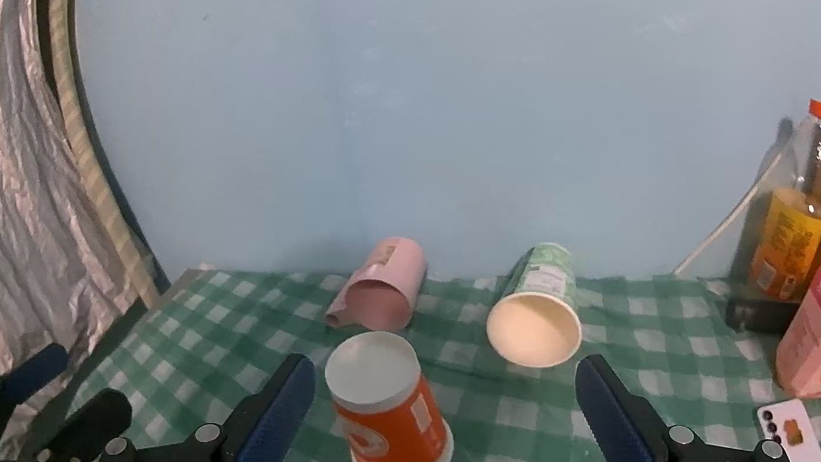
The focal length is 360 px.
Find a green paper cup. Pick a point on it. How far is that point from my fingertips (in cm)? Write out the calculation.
Where the fingertips would meet: at (450, 363), depth ≈ 12.9 cm
Green paper cup: at (534, 326), depth ≈ 37.1 cm
Forward = object depth - fingertip depth = 37.1 - 12.9 = 24.2 cm
Right of the fingertips ≈ 9.1 cm
Down from the fingertips ≈ 2.9 cm
Total distance = sqrt(forward^2 + right^2 + down^2) = sqrt(24.2^2 + 9.1^2 + 2.9^2) = 26.0 cm
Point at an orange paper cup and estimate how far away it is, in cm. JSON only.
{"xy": [400, 440], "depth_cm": 21.2}
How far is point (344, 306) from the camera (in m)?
0.394
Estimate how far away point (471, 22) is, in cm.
29.8
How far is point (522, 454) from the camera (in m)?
0.258
